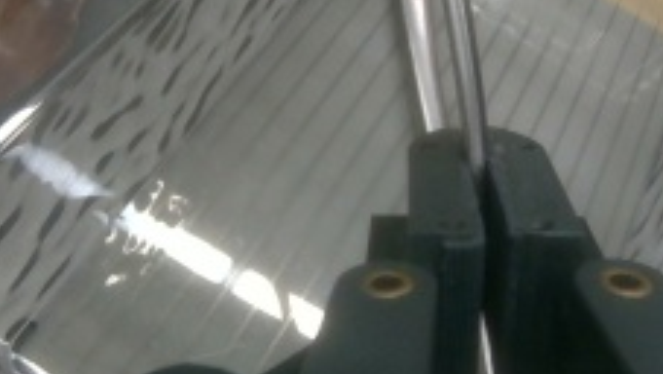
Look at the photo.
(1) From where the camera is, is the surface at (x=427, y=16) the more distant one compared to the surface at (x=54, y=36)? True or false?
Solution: true
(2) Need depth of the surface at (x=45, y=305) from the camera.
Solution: around 18.9 cm
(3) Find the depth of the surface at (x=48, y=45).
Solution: around 18.9 cm
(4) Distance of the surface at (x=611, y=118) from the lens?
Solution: around 24.1 cm
